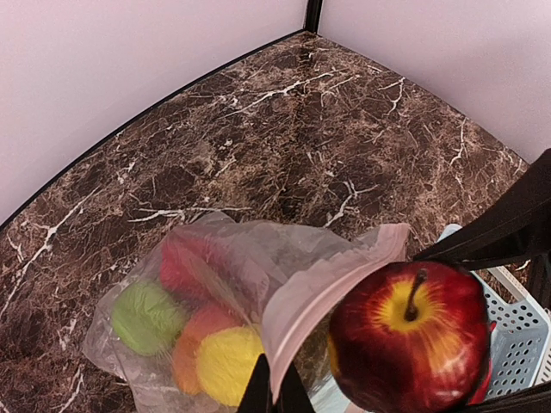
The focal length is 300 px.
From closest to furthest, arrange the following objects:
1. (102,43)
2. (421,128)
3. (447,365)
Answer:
1. (447,365)
2. (102,43)
3. (421,128)

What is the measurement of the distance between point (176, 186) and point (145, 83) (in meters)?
0.228

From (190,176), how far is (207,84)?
231mm

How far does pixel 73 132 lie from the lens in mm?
411

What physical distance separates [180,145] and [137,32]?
21.3 centimetres

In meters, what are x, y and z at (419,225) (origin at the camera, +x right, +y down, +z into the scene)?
(0.222, 0.027, 0.394)

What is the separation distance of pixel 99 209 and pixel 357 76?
1.862ft

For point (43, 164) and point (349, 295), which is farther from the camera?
point (43, 164)

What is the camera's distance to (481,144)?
506 mm

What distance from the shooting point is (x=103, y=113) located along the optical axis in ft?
1.448

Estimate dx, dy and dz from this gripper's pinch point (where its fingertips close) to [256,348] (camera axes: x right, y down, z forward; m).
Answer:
(-0.011, 0.050, 0.109)

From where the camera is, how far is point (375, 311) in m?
0.097

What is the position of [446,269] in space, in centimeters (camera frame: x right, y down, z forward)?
(6.7, 2.3, 9.5)

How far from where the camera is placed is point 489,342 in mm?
78

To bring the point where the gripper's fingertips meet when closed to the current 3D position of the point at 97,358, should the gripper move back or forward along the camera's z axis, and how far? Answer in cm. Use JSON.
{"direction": "forward", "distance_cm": 18.2}

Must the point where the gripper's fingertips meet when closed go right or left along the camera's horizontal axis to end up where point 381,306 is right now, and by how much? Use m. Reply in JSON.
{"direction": "right", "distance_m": 0.038}

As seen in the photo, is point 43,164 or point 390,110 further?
point 390,110

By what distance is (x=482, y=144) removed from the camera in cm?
50.6

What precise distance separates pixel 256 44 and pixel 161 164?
414mm

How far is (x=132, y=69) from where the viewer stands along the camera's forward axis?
17.16 inches

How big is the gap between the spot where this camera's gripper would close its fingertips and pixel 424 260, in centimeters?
7.1

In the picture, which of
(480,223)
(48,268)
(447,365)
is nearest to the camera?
(447,365)

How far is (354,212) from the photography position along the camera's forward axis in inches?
15.72

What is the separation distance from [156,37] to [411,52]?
0.587 meters

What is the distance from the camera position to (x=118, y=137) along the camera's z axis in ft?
1.495

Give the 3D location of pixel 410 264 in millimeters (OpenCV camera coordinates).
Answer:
(56, 22, 105)

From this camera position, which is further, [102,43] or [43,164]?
[43,164]
